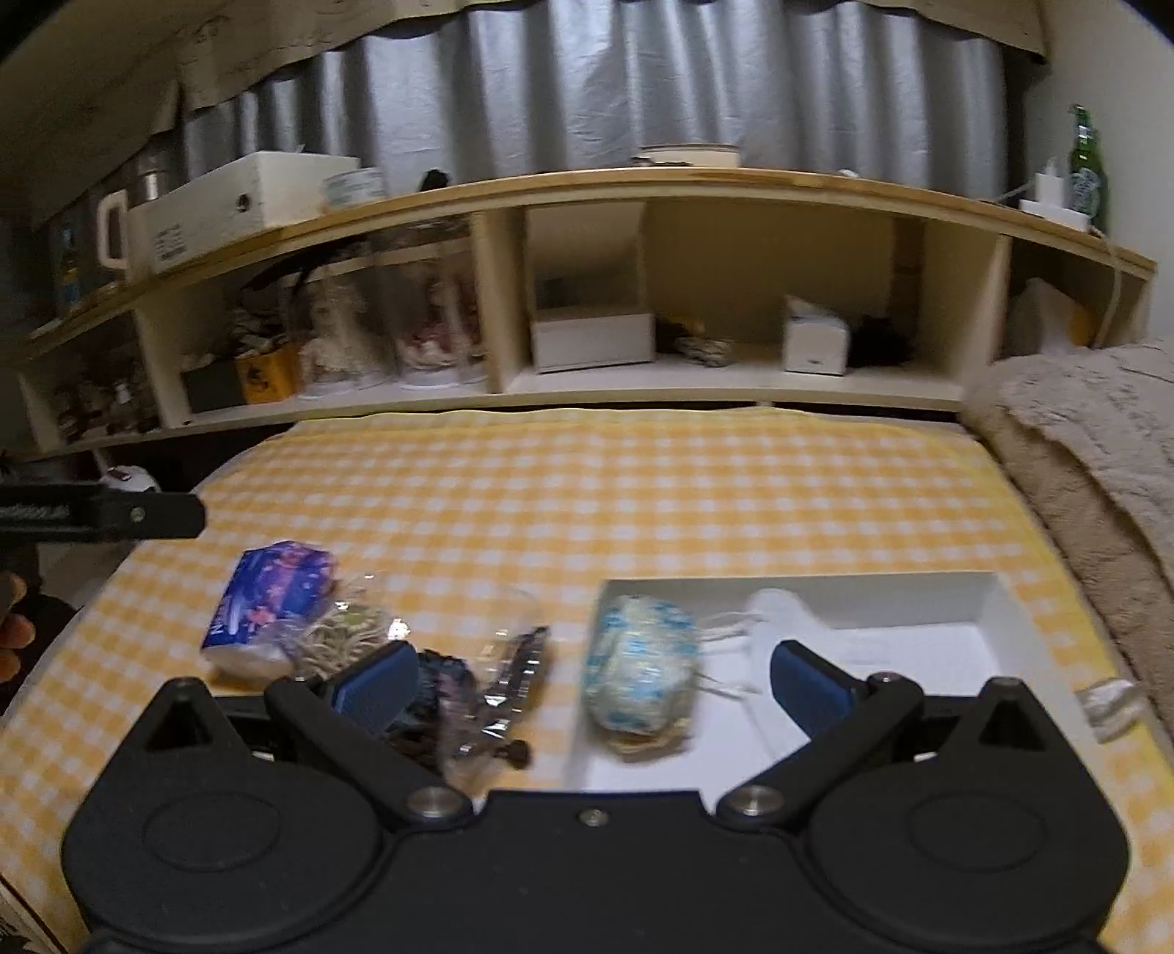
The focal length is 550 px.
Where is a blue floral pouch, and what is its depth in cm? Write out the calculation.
Position in the image: (643, 672)
Edges: (584, 670), (698, 678)
Size in the image = √((698 - 584)² + (678 - 670)²) = 114 px
Physical size ≈ 6.9 cm
Distance from the camera = focal length × physical size / size in the image = 550 × 6.9 / 114 = 33.3 cm
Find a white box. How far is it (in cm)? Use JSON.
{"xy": [984, 595], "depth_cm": 35.8}
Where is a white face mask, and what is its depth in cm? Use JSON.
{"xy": [786, 624], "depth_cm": 37.0}
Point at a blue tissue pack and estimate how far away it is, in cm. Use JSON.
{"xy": [272, 602], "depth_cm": 37.8}
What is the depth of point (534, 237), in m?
0.707
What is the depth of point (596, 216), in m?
0.683
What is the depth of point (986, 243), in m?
0.558
